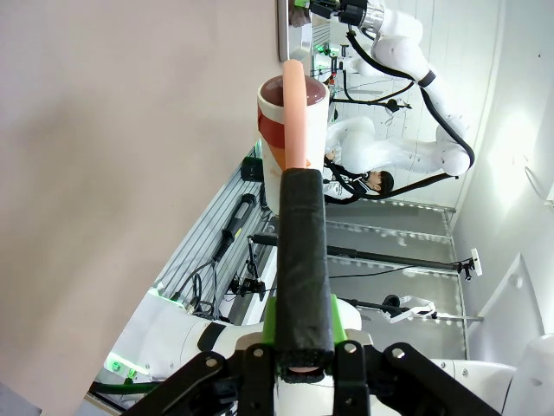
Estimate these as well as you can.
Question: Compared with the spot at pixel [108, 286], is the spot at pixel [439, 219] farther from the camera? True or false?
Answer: true

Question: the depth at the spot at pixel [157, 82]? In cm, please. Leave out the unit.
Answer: 30.0

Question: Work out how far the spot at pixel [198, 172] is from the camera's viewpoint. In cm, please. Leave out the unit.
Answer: 43.0

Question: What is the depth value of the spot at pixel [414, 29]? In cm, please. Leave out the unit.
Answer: 67.9

